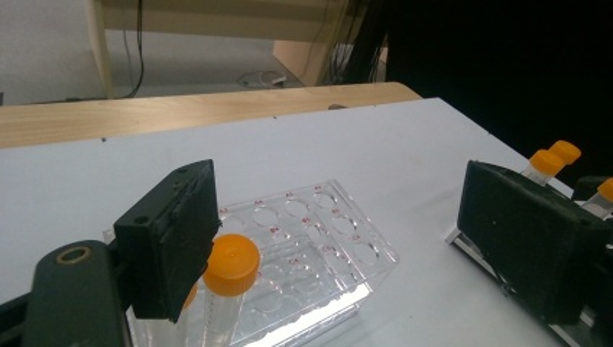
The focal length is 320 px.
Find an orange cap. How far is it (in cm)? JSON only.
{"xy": [230, 272], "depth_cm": 11.2}
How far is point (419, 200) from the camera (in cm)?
37.5
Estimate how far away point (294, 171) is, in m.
0.354
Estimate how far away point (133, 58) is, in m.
1.620
